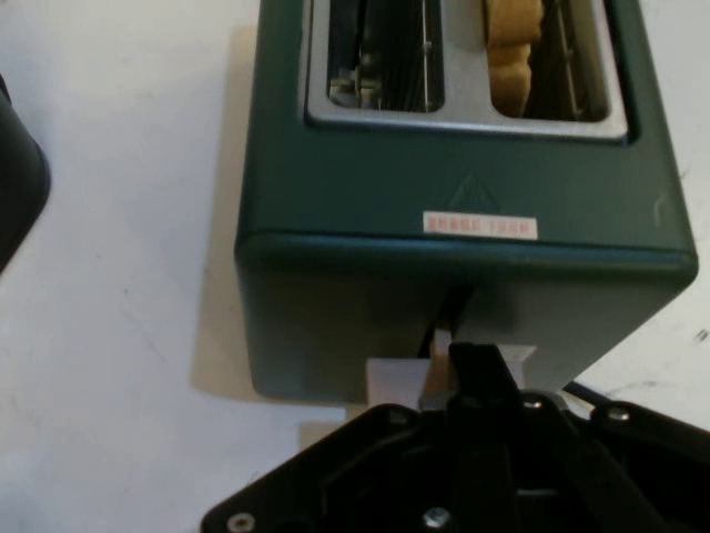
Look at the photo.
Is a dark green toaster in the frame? Yes.
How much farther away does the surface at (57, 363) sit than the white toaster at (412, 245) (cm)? Not found.
